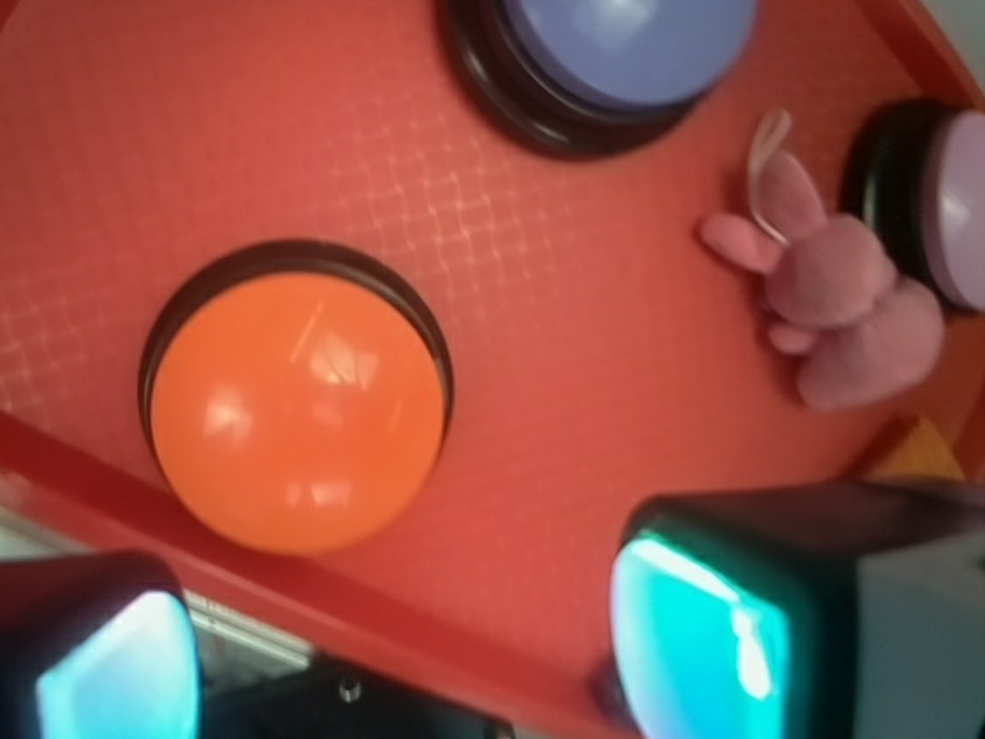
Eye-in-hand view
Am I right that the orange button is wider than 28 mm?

yes

